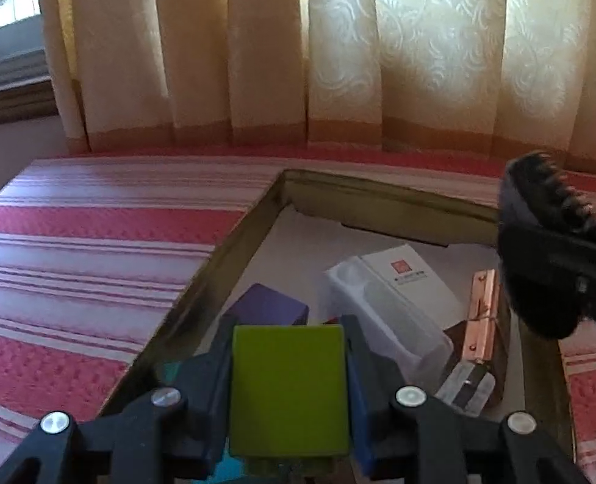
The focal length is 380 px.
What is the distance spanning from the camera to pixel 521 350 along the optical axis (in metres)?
0.20

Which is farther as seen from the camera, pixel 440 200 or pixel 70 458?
pixel 440 200

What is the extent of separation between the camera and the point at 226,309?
0.23m

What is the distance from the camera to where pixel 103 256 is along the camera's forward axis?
275 millimetres

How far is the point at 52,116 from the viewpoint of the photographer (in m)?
0.44

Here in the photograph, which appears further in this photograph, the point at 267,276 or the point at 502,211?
the point at 267,276

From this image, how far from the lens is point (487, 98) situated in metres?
0.40

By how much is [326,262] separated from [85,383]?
0.605ft

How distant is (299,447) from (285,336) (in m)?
0.03

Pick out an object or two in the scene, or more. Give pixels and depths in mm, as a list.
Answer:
- purple block [272,303]: 211 mm
- white card [415,281]: 222 mm
- lime-green block [288,392]: 92 mm
- teal studded brick [232,483]: 122 mm
- copper-coloured hinge [482,322]: 176 mm

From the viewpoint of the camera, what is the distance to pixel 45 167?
40.6cm

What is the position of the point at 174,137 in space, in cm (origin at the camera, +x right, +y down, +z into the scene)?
(-15.5, -13.1, 43.7)

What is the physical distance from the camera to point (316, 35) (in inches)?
14.01

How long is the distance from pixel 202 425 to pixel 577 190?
0.56 meters

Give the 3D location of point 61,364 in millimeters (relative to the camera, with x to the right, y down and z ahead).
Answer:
(-146, 78, 189)

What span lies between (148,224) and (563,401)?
0.33 metres

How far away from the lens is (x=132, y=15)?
324mm

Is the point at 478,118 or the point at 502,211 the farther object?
the point at 478,118
